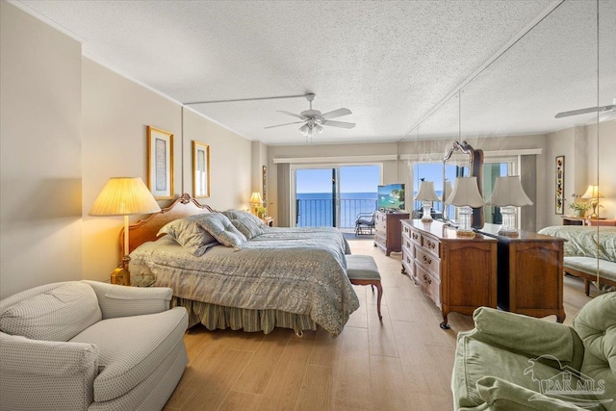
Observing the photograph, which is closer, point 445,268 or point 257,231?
point 445,268

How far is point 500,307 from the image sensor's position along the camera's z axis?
254 cm

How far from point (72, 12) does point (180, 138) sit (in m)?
1.94

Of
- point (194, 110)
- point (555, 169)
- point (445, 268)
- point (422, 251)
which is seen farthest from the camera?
point (194, 110)

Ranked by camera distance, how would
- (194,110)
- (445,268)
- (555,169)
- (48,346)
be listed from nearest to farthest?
1. (48,346)
2. (555,169)
3. (445,268)
4. (194,110)

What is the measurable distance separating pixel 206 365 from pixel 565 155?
123 inches

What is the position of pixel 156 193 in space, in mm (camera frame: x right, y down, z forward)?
(-1837, -140, 3277)

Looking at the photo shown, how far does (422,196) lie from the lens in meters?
4.25

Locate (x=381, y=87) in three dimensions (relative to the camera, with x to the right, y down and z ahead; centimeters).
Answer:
(87, -140, 319)

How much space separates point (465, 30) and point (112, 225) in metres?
3.62

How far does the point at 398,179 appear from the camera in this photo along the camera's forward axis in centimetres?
656

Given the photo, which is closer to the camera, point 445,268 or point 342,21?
point 342,21

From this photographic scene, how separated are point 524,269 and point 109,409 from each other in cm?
302

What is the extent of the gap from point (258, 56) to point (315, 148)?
4334mm

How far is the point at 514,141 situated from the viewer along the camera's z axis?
2.52 metres

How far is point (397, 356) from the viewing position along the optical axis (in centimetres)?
214

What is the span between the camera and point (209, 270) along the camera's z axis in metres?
2.47

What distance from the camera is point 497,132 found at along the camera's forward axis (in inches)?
111

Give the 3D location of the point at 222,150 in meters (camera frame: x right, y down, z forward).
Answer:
(-1.56, -1.00, 4.94)

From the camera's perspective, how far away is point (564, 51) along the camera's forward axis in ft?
7.39

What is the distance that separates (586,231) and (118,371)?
2.99m

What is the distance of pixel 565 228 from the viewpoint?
6.91 feet
